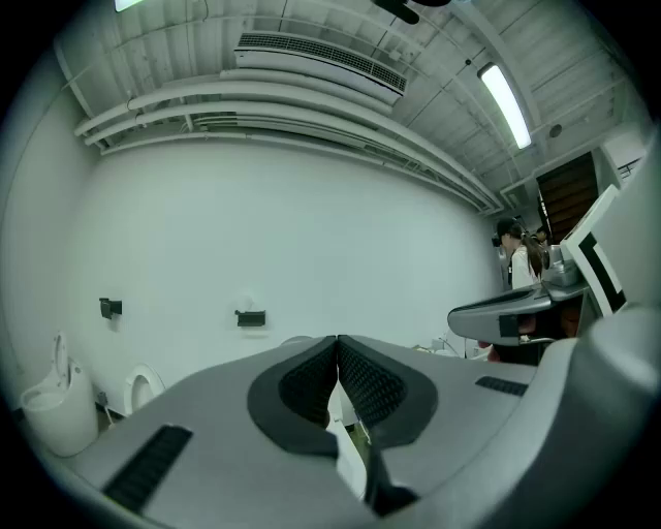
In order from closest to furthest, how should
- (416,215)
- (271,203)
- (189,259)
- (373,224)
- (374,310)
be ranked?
1. (189,259)
2. (271,203)
3. (374,310)
4. (373,224)
5. (416,215)

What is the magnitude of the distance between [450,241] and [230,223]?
2.397 m

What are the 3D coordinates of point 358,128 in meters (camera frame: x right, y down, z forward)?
(0.223, -1.111, 1.070)

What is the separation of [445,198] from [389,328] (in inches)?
82.17

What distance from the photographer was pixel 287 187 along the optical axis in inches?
43.93

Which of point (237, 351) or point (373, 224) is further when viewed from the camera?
point (373, 224)

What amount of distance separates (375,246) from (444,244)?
1118 mm

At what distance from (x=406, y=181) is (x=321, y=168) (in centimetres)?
107.4

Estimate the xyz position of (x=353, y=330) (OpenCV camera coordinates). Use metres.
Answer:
(0.157, 0.504, 1.082)

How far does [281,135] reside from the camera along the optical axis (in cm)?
113.5

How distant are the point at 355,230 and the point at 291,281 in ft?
2.111

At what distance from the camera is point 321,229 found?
1146 millimetres

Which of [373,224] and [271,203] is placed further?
[373,224]

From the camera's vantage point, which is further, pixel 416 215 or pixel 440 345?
pixel 416 215

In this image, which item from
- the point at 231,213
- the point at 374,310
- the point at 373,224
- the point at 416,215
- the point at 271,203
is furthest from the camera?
the point at 416,215

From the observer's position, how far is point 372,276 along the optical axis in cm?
122.0

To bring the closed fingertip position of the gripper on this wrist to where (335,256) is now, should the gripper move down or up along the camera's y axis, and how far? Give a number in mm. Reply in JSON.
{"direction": "up", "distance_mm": 86}

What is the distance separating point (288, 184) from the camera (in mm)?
1125

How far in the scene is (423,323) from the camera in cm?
133.6

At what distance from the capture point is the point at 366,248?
125.0 cm

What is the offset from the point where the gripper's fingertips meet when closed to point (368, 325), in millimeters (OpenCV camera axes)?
(266, 441, 1016)

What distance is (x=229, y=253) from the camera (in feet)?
2.945

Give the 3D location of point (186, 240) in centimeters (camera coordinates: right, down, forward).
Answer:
(-95.6, -13.8, 80.5)

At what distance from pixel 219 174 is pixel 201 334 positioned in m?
1.132

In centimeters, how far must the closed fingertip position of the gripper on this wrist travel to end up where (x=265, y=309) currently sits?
94.5

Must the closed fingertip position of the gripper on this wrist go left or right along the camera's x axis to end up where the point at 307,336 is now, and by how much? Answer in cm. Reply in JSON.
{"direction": "left", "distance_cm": 15.2}

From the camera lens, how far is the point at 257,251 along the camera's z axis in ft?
3.158
